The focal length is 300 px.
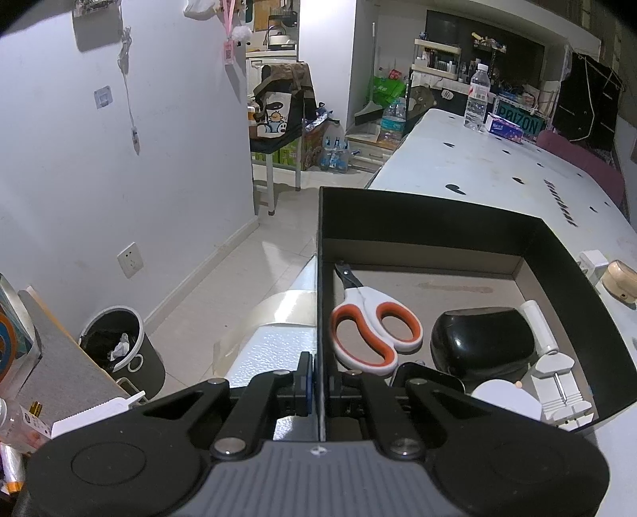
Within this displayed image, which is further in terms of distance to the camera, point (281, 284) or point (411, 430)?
point (281, 284)

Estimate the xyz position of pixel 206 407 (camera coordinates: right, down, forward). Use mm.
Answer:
(-31, 33, 75)

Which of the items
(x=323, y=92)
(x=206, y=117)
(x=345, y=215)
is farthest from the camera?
(x=323, y=92)

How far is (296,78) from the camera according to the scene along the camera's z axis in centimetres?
119.3

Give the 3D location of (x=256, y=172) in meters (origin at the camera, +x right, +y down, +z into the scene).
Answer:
(-0.386, -0.742, 1.744)

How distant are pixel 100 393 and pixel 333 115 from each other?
2179mm

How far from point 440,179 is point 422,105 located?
176.9cm

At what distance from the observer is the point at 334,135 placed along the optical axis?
1.975 m

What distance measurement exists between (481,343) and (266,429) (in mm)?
140

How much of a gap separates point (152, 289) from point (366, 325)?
101.2 cm

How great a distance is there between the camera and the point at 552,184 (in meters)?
0.491

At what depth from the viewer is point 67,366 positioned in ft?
1.164

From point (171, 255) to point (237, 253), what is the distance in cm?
38.6

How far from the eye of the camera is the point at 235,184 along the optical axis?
1.222 meters

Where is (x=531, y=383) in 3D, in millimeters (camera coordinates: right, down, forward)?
(140, 61, 152)

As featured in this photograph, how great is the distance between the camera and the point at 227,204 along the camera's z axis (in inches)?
48.16

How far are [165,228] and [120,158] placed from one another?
33.1cm

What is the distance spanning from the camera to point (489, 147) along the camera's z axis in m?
0.596

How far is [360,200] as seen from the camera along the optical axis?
0.652 ft

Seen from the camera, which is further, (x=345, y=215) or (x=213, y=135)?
(x=213, y=135)

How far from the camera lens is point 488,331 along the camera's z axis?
0.533 ft

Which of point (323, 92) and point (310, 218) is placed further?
point (323, 92)

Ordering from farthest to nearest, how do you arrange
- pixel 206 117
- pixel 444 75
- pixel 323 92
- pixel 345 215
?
pixel 323 92
pixel 444 75
pixel 206 117
pixel 345 215
